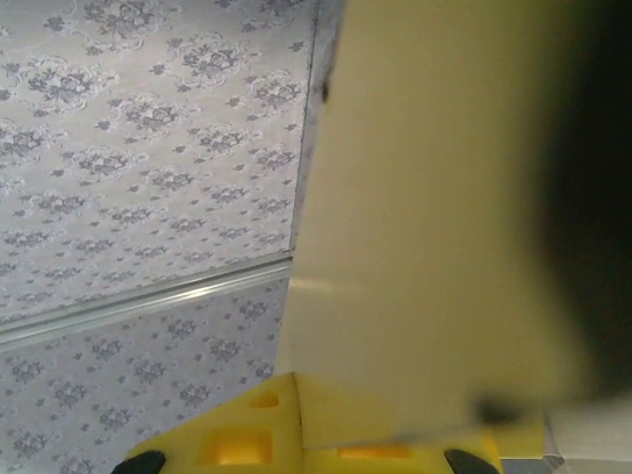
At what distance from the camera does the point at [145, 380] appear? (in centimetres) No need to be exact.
75

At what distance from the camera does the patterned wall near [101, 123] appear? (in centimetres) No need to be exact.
43

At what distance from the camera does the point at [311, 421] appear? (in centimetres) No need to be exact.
7

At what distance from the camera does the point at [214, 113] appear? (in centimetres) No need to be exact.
47

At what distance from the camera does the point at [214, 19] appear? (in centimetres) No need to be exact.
37

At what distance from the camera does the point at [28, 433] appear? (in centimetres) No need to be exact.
70

